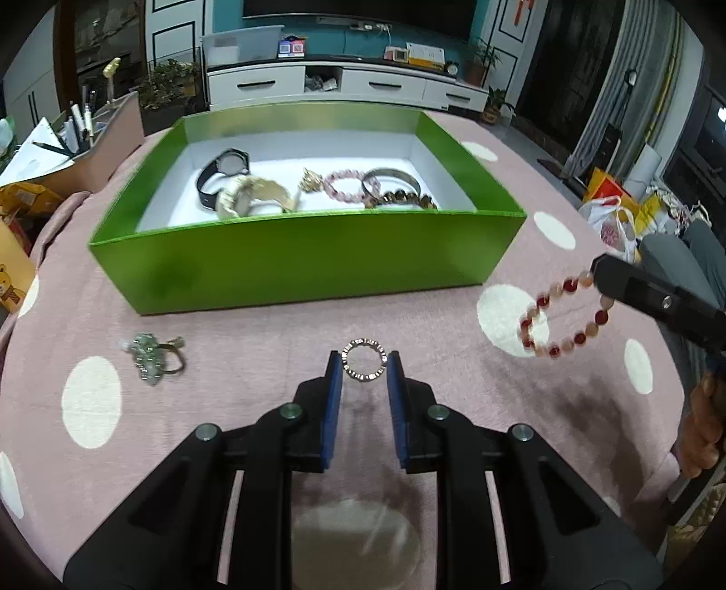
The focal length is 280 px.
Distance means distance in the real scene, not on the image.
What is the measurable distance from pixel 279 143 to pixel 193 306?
21.0cm

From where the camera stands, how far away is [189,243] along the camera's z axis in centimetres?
12.1

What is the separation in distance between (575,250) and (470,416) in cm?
27.6

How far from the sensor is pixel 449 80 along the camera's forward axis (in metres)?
1.55

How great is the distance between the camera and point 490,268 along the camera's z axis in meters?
0.20

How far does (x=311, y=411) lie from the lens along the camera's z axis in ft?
0.27

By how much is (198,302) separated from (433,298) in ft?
0.54

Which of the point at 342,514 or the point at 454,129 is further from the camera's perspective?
the point at 454,129

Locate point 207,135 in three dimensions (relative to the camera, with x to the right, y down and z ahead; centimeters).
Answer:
(-17.3, -16.9, 24.0)

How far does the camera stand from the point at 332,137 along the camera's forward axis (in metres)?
0.28

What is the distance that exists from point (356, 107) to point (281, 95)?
158.7 cm

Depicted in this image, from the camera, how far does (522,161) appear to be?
1.415 ft

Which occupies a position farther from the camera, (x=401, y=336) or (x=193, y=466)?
(x=401, y=336)

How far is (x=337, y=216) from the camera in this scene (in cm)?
13.1

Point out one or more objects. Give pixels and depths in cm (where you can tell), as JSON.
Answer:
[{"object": "green stone ring", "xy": [152, 356]}, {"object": "green box", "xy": [291, 259], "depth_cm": 14.8}, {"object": "pink dotted tablecloth", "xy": [254, 327], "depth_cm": 16.9}, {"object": "metal bangle", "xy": [393, 179]}, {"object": "cream watch", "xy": [250, 198], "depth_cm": 21.9}, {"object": "pink bead bracelet", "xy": [350, 184]}]

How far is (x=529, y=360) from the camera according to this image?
17.8 cm

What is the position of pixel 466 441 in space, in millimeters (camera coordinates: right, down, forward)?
(29, 43, 65)

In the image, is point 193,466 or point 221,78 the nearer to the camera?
point 193,466
